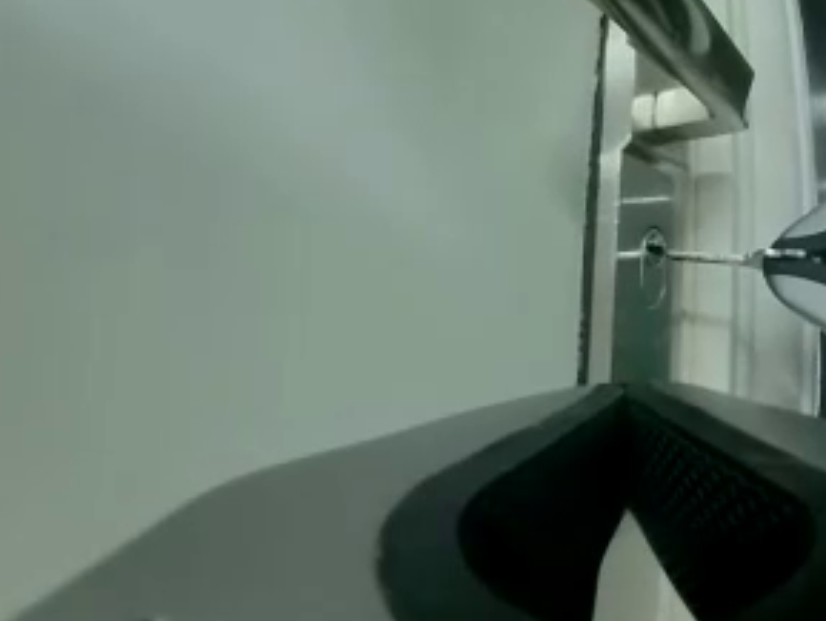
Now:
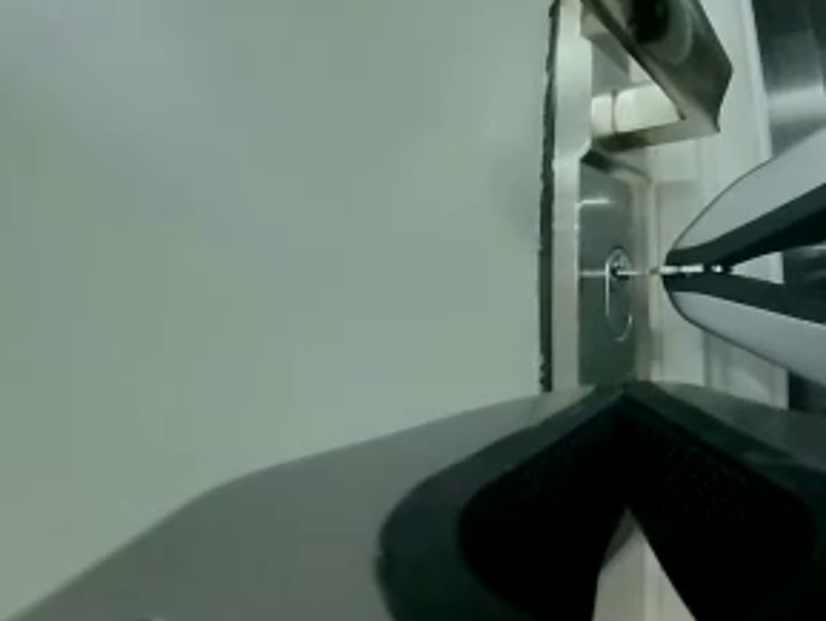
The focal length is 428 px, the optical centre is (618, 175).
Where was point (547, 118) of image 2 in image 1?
[596, 115]
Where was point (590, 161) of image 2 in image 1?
[632, 152]
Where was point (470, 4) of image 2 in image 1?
[528, 18]
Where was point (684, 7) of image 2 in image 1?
[700, 17]
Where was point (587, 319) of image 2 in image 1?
[622, 297]
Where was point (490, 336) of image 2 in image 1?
[538, 297]
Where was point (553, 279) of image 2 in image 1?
[594, 260]
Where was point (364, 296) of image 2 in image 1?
[438, 253]
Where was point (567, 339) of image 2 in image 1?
[603, 317]
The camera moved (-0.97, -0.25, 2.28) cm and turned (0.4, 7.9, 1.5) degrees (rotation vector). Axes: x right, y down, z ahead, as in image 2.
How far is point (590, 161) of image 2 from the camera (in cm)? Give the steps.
Same point in image 1: (632, 152)
Lens distortion: small
Corrected for the turn = (632, 152) rotated by (-0.4, -7.9, -1.5) degrees = (572, 155)
Disparity in x = 572 - 590 = -18 px
Pixels from centre = 572 - 618 = -46 px
Depth = (focal length × move right - pixels from centre × move ahead) / disparity = (428 × (-0.97) - (-46) × 2.28) / (-18) = (-415.16 - (-104.88)) / (-18) = -310.28 / (-18) = 17.2 cm
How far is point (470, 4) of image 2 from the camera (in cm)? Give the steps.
Same point in image 1: (528, 18)
Lens distortion: too large to triangulate
Estimated depth ≈ 13.4 cm
